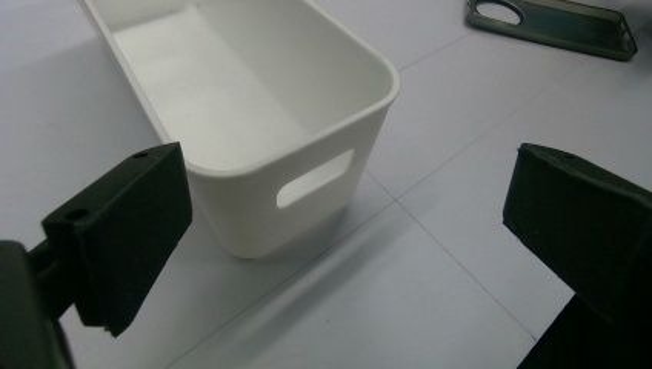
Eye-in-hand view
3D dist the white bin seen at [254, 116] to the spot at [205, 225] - 91 millimeters
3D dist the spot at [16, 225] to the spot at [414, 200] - 239 millimeters
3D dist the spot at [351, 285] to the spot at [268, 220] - 67 millimeters
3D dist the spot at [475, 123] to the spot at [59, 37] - 358 millimeters
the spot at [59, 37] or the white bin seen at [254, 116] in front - The white bin seen at [254, 116]
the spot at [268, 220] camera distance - 150 millimeters
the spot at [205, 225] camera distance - 199 millimeters
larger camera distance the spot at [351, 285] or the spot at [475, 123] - The spot at [475, 123]
